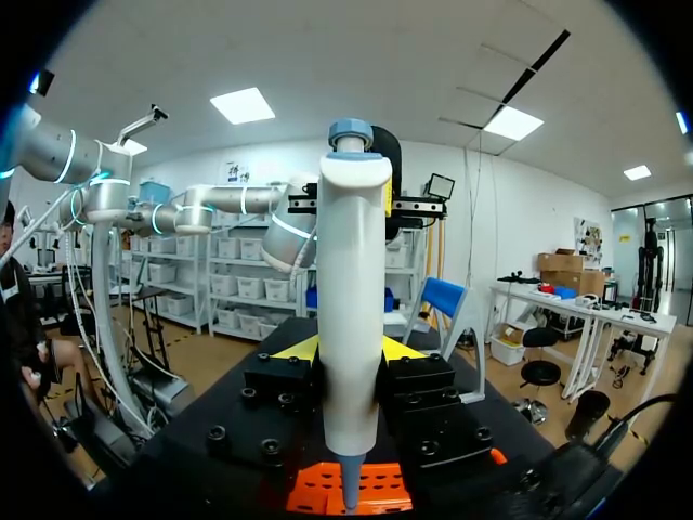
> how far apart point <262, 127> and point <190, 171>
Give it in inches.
About 61.6 in
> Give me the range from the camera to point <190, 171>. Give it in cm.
About 286.5 cm
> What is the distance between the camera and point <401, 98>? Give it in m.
About 1.873 m
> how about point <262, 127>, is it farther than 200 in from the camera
No
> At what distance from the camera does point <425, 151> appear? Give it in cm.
About 273.5 cm
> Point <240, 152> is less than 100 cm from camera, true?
No
